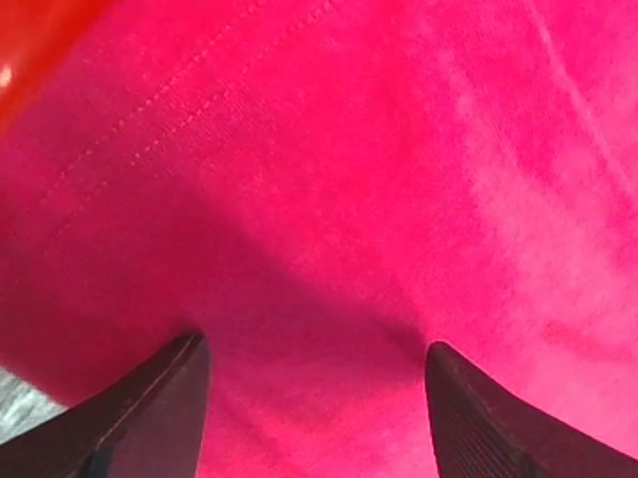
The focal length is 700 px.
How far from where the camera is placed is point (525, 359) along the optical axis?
0.160m

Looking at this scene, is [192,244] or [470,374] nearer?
[470,374]

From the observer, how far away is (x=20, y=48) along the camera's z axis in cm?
12.1

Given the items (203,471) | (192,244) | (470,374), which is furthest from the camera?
(203,471)

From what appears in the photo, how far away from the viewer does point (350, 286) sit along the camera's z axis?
148 mm

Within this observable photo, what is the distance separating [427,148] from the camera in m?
0.137

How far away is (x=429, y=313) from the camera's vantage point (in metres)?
0.152

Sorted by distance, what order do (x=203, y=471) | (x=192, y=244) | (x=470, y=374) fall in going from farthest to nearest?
1. (x=203, y=471)
2. (x=192, y=244)
3. (x=470, y=374)

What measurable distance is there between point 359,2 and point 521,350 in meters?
0.085

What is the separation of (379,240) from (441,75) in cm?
3.5

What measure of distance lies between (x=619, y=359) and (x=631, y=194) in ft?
0.136

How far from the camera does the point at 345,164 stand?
0.450 ft

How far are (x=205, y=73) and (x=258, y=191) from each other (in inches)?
0.96

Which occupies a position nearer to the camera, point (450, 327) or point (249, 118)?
point (249, 118)

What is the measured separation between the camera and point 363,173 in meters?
0.138

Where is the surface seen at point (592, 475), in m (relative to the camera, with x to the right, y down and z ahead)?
(0.031, 0.026, 0.077)

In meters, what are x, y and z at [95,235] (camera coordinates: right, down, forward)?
(-0.044, -0.001, 0.138)

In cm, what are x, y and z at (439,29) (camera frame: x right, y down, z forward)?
(2.2, -3.8, 12.9)

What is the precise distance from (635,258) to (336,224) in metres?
0.067

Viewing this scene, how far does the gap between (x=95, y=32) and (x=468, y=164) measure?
74 mm

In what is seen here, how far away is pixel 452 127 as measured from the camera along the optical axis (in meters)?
0.136

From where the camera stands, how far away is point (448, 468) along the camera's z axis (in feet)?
0.394
